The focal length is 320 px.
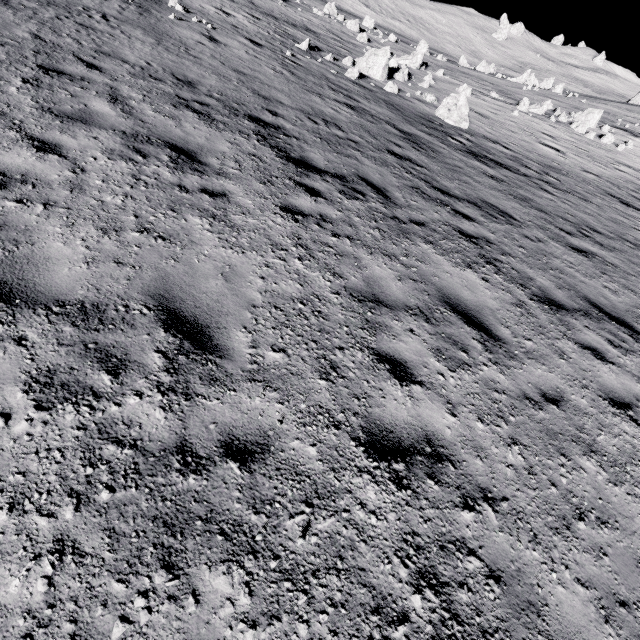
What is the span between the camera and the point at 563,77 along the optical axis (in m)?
71.8

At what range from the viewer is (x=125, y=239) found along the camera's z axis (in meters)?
3.86

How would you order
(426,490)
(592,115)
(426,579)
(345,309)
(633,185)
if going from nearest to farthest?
(426,579)
(426,490)
(345,309)
(633,185)
(592,115)

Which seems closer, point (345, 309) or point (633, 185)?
point (345, 309)

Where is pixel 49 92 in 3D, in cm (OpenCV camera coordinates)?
(-483, -406, 571)

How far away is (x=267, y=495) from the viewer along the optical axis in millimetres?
2486

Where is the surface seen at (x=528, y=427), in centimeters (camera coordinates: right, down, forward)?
(249, 128, 382)

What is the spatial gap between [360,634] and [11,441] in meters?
2.71

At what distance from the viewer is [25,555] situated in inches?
74.3

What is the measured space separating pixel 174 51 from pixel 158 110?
16.8 ft

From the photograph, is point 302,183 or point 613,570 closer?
point 613,570

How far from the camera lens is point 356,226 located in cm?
586

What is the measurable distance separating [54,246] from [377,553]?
4320 millimetres

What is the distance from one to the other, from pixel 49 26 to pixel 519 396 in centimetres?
1301

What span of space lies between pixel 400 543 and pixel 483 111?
82.7ft

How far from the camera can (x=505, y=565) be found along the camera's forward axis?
8.79ft

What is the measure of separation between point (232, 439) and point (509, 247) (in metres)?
7.52

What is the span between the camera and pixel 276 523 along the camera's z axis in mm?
2379

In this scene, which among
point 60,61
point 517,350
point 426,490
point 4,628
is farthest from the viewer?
point 60,61

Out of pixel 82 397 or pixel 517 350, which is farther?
pixel 517 350

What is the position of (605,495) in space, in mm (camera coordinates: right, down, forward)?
(3119, 1917, 3496)

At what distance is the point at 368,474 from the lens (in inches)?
112

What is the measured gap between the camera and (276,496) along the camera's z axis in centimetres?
250
